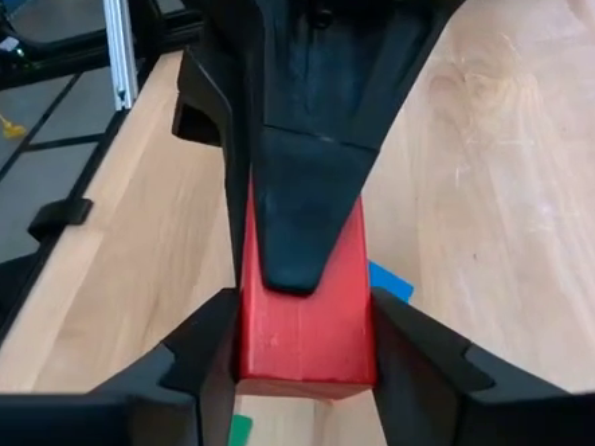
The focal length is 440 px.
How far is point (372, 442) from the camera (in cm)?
19.5
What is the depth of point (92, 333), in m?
0.281
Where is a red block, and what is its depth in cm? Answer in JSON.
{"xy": [306, 341], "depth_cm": 9.1}
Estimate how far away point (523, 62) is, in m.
0.331
